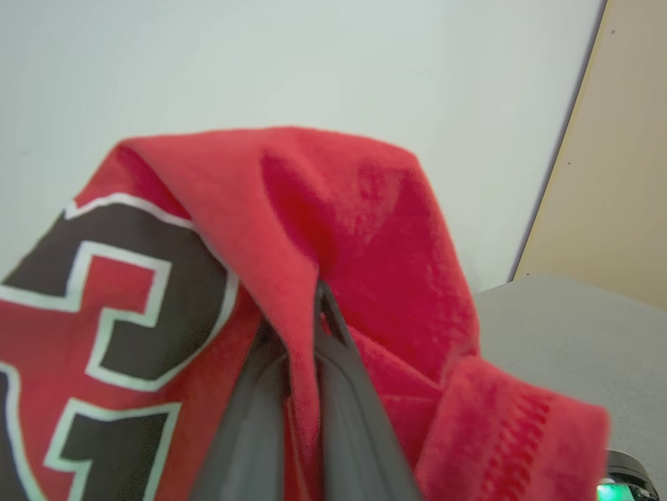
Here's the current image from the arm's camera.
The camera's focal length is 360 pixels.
the depth at point [484, 111] (centimetres)? 109.7 centimetres
Measure point [636, 386] to point [27, 64], straight line. [centimetres] 100.5 centimetres
Now find how far point [484, 111] is from point [625, 158]. [centimetres] 57.7 centimetres
Point [27, 64] — depth (centimetres)? 38.1 centimetres
Tell me the distance from the viewpoint to point [625, 158]. [centimetres] 127.5 centimetres
Give me the range from the camera to point [623, 164]. [centimetres] 128.1 centimetres
Would point [636, 386] be farther from the viewpoint than point [618, 323]? No
